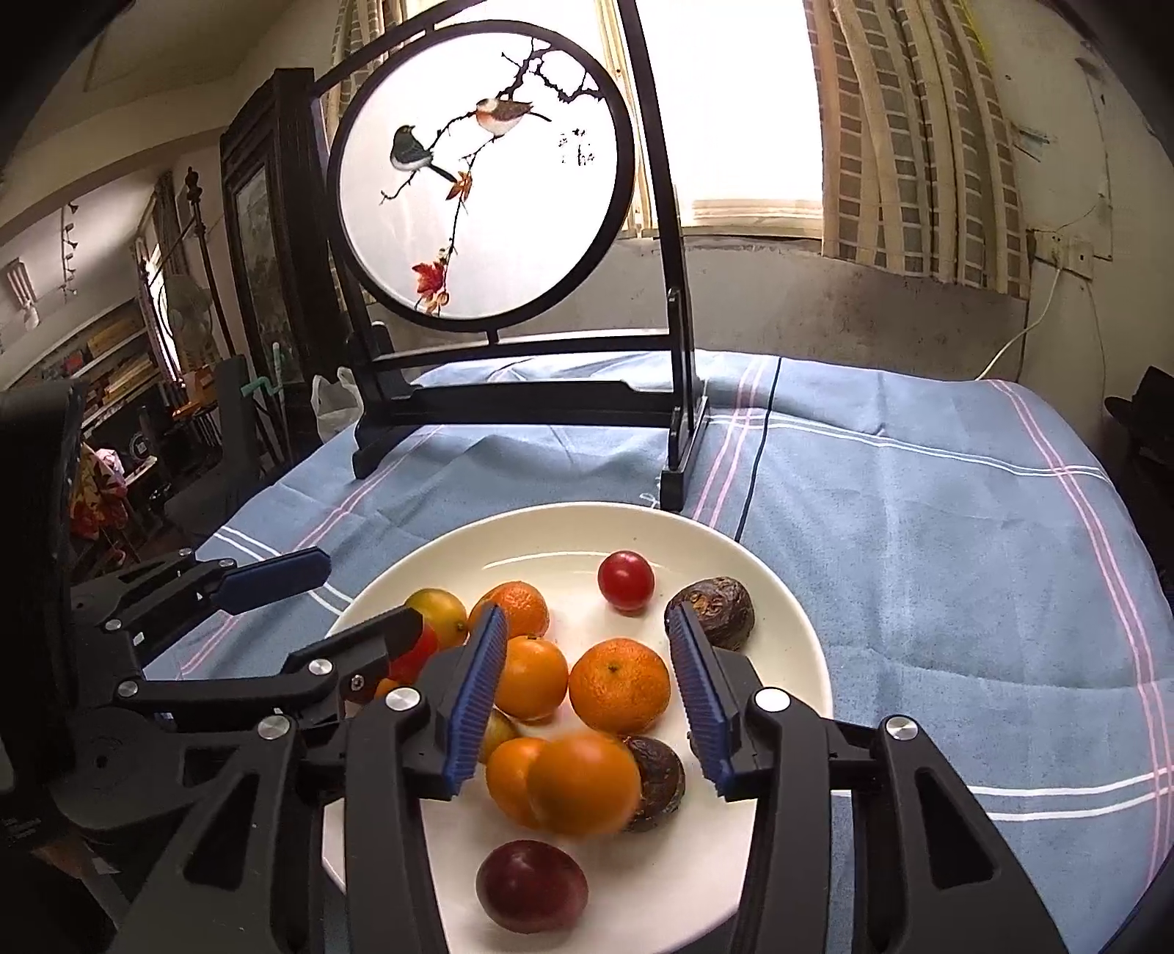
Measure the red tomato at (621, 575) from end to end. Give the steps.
Actual size ≈ 3.2 cm
Edge pixels: (605, 559), (648, 602)
Size in the image = √((648 − 605)² + (602 − 559)²) = 61 px
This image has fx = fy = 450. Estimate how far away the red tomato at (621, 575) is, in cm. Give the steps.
Depth = focal length × actual size ÷ size in the image = 450 × 3.2 ÷ 61 = 23.6 cm
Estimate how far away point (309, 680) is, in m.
0.093
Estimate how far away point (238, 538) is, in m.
0.370
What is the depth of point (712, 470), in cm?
35.5
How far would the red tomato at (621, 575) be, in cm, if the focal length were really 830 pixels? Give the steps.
Depth = focal length × actual size ÷ size in the image = 830 × 3.2 ÷ 61 = 43.5 cm
